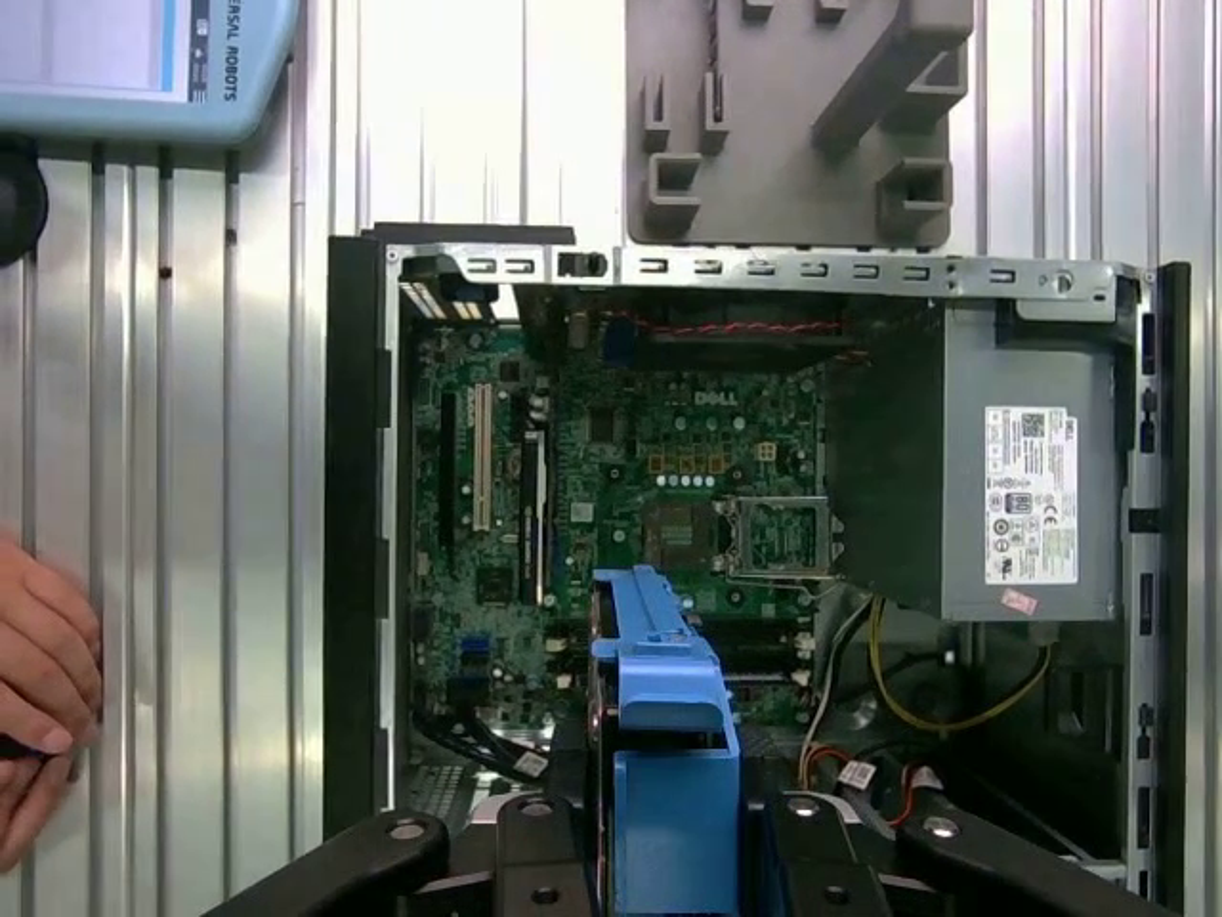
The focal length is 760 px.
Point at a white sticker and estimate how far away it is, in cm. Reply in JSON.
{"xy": [1028, 440], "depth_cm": 32.9}
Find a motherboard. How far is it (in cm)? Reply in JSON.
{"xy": [503, 600], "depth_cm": 45.3}
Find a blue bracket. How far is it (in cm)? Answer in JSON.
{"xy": [676, 793], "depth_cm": 12.6}
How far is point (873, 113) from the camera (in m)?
0.436
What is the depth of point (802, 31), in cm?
47.8
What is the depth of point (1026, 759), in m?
0.397
